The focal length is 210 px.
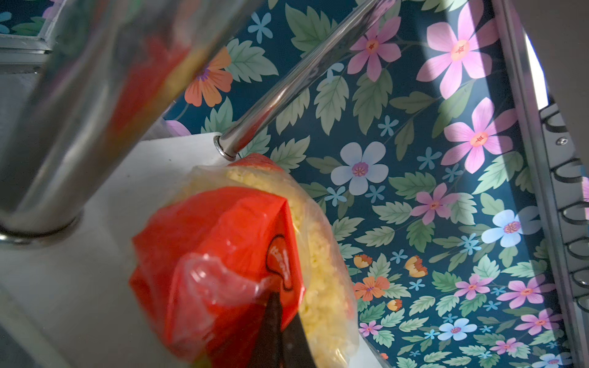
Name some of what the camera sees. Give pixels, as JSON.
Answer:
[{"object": "bag", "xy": [223, 249]}]

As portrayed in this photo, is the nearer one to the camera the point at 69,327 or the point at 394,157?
the point at 69,327

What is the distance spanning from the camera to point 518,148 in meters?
0.299

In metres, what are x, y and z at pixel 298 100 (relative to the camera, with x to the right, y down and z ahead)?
(0.022, -0.111, 0.283)

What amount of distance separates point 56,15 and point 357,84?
0.352 meters

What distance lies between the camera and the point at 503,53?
9.72 inches

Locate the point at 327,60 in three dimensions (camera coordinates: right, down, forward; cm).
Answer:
(3.9, -10.4, 18.1)

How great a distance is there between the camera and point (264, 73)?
0.886ft

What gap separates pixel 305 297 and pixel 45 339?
0.338 ft

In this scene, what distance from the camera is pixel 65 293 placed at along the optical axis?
7.6 cm

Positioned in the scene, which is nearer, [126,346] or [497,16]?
[126,346]

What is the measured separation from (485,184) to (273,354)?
426 mm

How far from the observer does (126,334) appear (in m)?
0.084

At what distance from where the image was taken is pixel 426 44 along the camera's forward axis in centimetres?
24.8

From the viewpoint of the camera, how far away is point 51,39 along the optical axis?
0.744ft

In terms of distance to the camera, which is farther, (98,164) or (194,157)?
(194,157)

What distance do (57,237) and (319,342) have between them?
0.106 m

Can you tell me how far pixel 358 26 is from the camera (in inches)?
6.55
